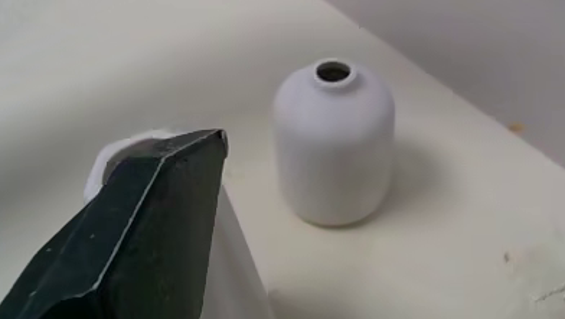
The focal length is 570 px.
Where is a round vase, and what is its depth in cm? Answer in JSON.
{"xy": [333, 139], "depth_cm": 30.8}
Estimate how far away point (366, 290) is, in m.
0.321
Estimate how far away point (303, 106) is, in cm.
31.2
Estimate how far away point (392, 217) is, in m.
0.362
